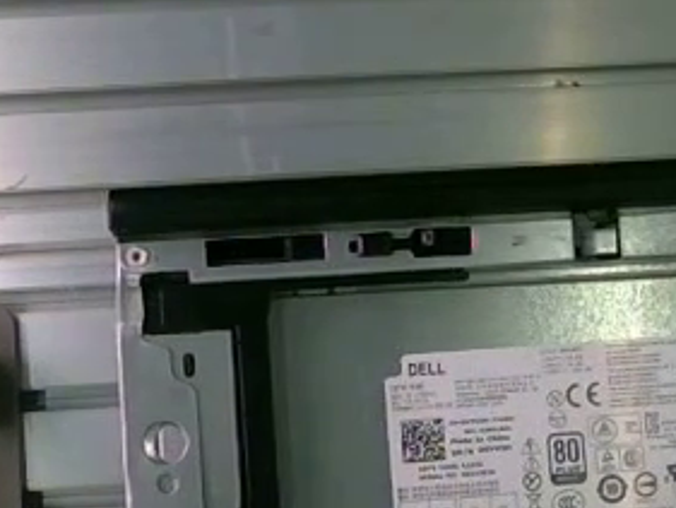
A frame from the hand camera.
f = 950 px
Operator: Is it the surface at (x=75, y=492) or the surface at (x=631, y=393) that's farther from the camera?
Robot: surface at (x=75, y=492)
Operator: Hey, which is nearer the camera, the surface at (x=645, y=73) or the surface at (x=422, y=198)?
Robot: surface at (x=422, y=198)
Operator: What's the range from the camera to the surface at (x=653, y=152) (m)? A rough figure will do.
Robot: 0.41
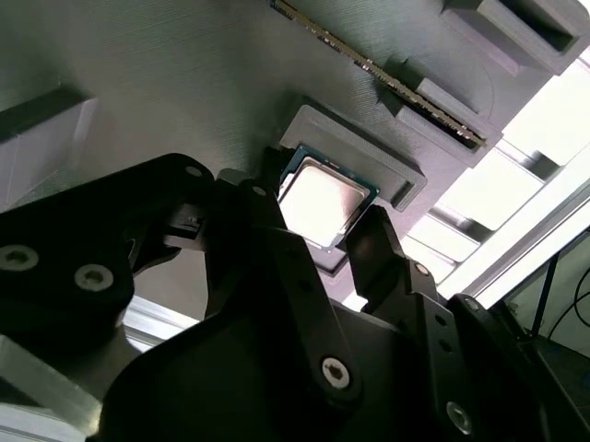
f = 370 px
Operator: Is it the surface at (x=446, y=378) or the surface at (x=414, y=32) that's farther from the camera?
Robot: surface at (x=414, y=32)
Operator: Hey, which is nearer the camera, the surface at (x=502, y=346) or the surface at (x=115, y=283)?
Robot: surface at (x=115, y=283)
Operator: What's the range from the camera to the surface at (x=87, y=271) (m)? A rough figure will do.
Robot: 0.07
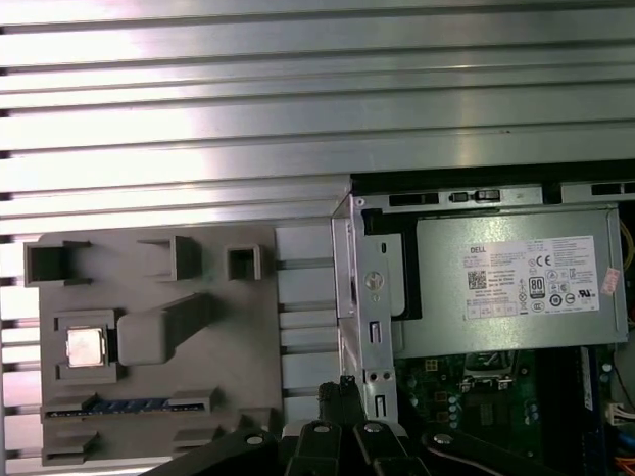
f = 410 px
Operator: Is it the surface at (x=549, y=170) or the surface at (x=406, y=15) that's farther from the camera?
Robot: surface at (x=406, y=15)
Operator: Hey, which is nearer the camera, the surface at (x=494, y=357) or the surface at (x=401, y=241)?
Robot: surface at (x=401, y=241)
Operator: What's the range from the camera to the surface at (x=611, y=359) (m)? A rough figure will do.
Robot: 0.37
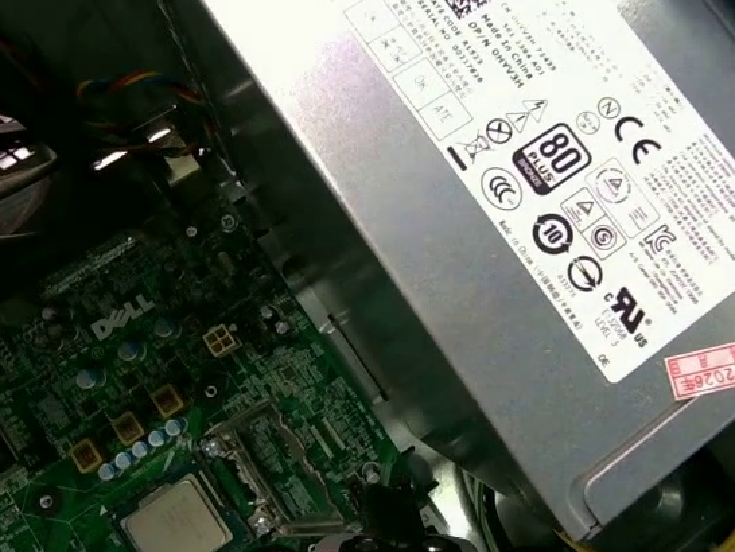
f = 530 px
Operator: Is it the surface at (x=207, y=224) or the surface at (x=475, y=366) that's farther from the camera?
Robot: surface at (x=207, y=224)
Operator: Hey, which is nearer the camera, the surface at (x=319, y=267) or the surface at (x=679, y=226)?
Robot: surface at (x=679, y=226)
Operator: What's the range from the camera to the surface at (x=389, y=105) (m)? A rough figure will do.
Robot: 0.09
